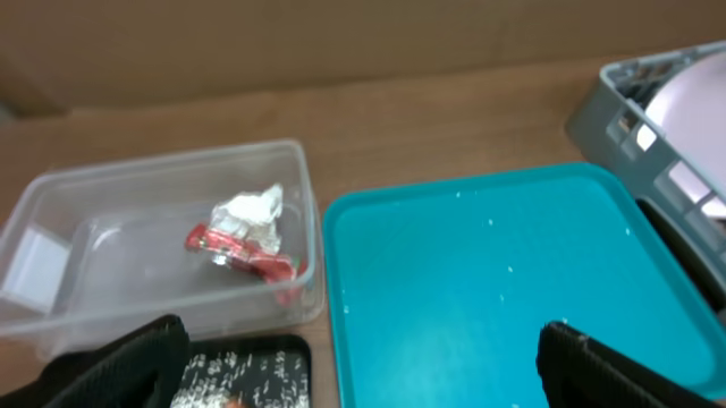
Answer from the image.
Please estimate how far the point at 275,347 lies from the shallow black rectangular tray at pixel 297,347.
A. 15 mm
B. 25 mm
B
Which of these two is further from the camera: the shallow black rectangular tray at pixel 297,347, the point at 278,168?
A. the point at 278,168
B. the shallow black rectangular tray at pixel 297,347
A
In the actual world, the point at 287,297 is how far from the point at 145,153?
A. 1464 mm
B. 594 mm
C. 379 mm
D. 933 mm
C
